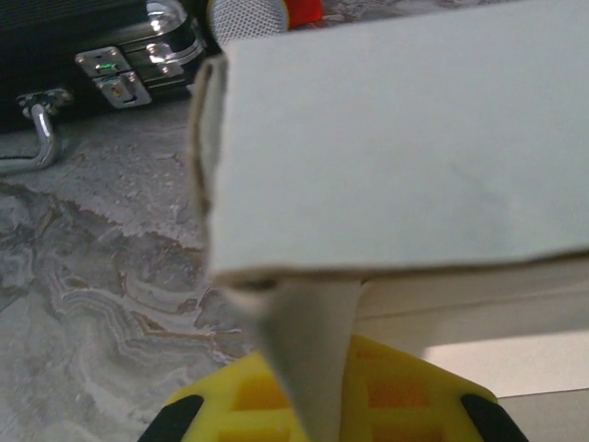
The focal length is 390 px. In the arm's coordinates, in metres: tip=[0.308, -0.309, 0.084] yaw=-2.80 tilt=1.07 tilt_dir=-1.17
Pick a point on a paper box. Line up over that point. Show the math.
Paper box: at (429, 138)
Going straight down, the gripper lands at: (329, 355)
Error right in the image ≈ 0.019 m
Error up in the image ≈ 0.007 m
Image right, in the arm's axes = (cos(yaw), sin(yaw)) = (cos(-2.80), sin(-2.80)) = (-0.942, -0.335)
Image up, in the arm's axes = (-sin(yaw), cos(yaw)) = (0.335, -0.942)
Move = error right × image right + error up × image up = 0.019 × (-0.942, -0.335) + 0.007 × (0.335, -0.942) = (-0.016, -0.013) m
New position = tip + move = (0.308, -0.309) + (-0.016, -0.013) = (0.292, -0.322) m
Distance to move = √((-0.016)² + (-0.013)²) = 0.021 m
Lined up already (within 0.02 m)? 0.021 ≥ 0.02, so no
